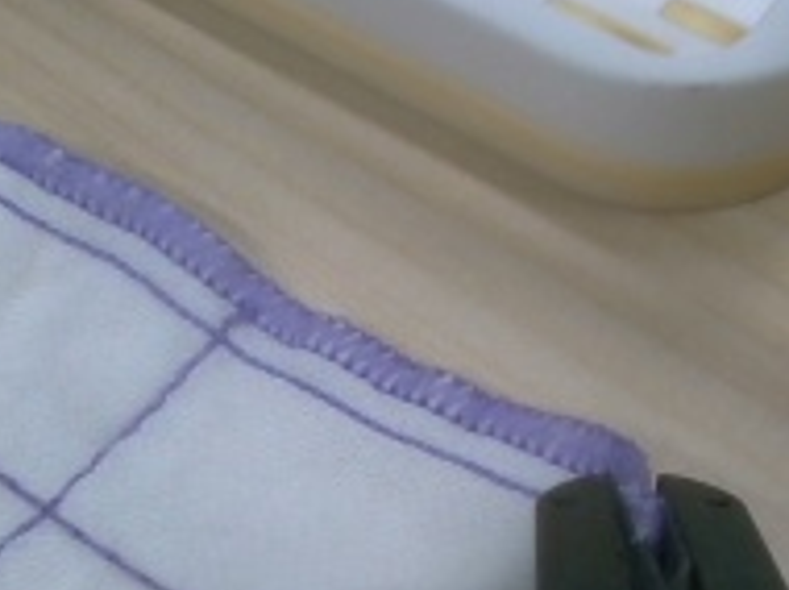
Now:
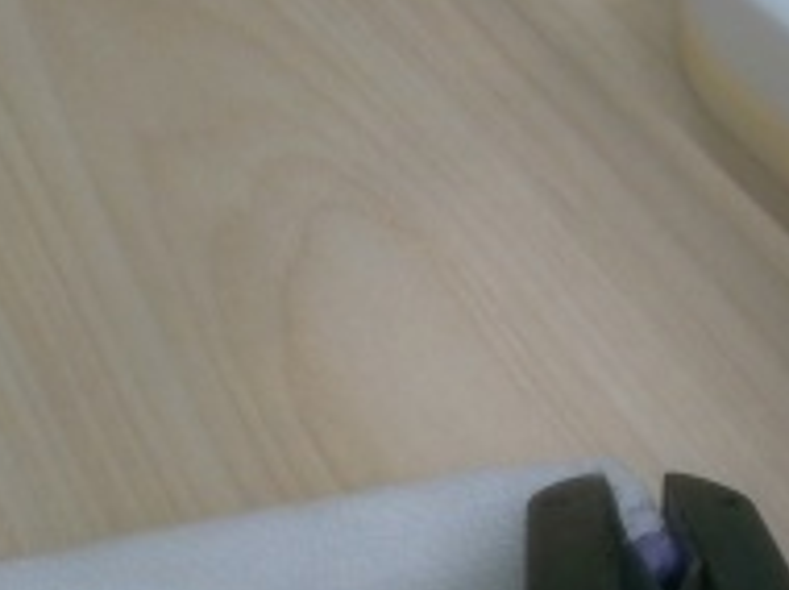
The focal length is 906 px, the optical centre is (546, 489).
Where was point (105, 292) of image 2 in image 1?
out of view
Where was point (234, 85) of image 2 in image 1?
out of view
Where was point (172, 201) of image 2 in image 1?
out of view
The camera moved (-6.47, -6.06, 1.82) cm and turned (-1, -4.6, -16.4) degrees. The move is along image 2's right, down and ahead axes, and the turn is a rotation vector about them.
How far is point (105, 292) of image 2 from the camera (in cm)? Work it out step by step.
In image 1: out of view, so can't triangulate
Depth by eye ≈ 14.0 cm
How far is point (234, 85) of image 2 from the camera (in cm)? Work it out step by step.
In image 1: out of view, so can't triangulate
Depth by eye ≈ 15.4 cm
